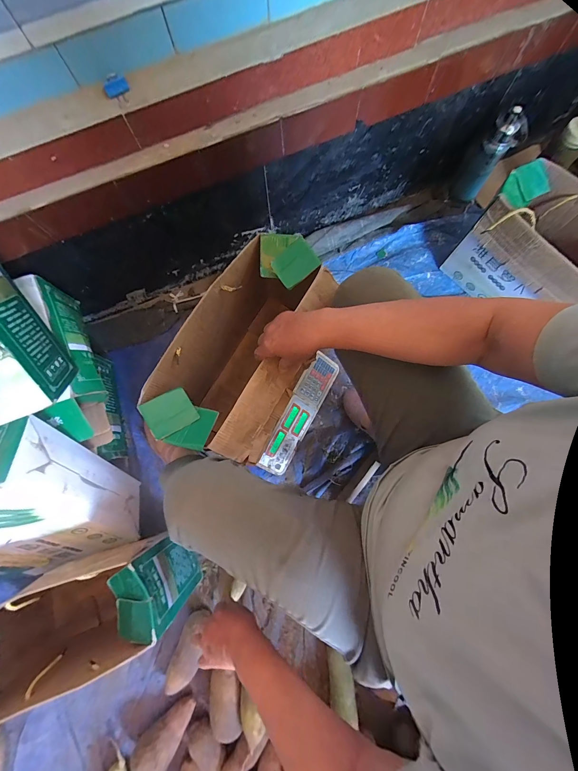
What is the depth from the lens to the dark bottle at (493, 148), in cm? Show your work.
Edge pixels: (523, 108), (449, 199)
True span across the view ≈ 31.0 cm
Span in the image = √((523 - 449)² + (199 - 108)²) = 117 px
Focal length ≈ 310 px
Distance from the camera = focal length · true span / span in the image = 310 · 31.0 / 117 = 82.1 cm
